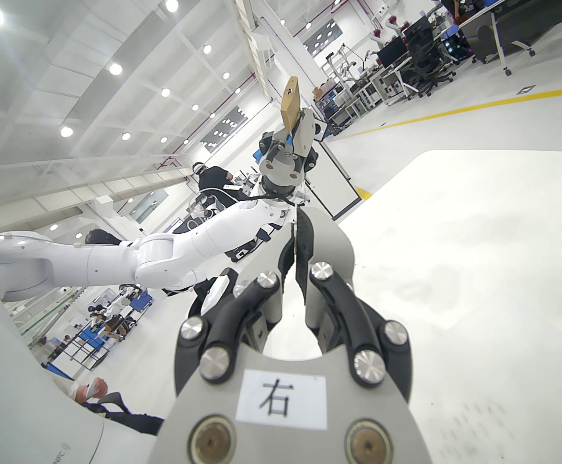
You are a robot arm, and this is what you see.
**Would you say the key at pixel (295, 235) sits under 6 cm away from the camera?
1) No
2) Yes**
1)

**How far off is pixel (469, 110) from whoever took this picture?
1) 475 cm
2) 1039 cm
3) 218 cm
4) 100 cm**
3)

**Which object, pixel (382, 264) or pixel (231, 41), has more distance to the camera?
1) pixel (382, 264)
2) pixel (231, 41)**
2)

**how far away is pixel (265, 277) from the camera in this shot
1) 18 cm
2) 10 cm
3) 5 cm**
2)

